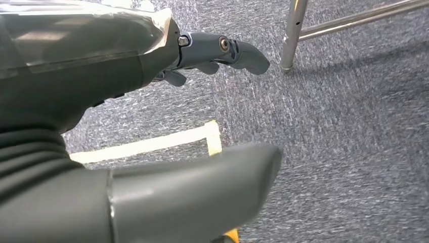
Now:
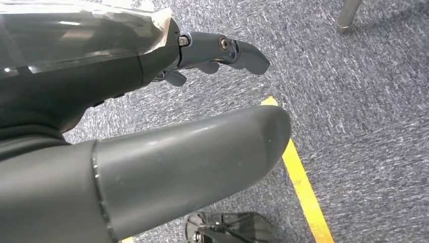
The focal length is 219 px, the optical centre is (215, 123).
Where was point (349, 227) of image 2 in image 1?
out of view
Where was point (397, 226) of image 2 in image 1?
out of view
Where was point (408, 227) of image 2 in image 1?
out of view
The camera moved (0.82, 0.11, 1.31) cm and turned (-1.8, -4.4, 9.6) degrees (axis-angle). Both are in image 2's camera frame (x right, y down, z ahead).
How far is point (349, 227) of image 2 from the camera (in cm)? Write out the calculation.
Same point in image 1: out of view, so can't triangulate
Depth by eye ≈ 46.4 cm
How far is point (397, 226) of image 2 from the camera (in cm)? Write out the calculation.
Same point in image 1: out of view, so can't triangulate
Depth by eye ≈ 44.5 cm
